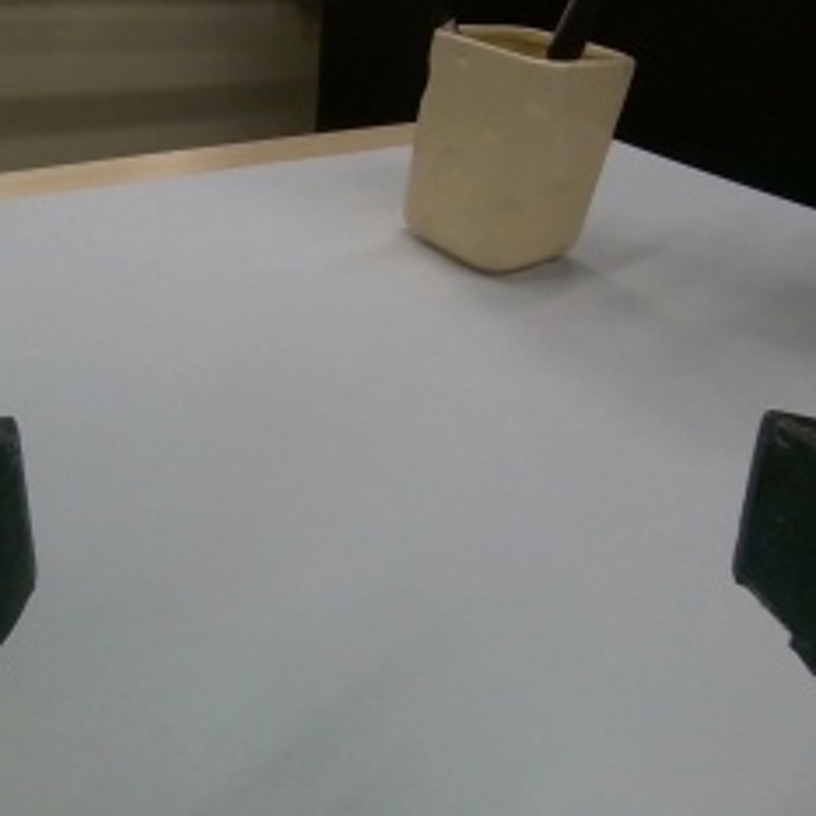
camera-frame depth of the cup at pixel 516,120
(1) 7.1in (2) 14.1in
(2) 14.1in

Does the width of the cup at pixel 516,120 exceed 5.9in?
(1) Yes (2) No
(2) No

